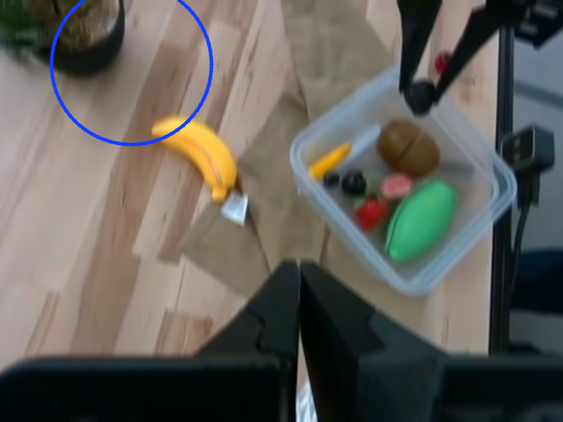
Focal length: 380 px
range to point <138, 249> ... 13.6in
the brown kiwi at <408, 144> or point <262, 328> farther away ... the brown kiwi at <408, 144>
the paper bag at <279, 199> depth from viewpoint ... 14.5in
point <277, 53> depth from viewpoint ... 17.3in
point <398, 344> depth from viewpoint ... 2.4in
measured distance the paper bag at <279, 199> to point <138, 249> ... 5.5in
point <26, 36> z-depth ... 11.1in
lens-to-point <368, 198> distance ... 15.2in
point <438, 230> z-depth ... 14.4in
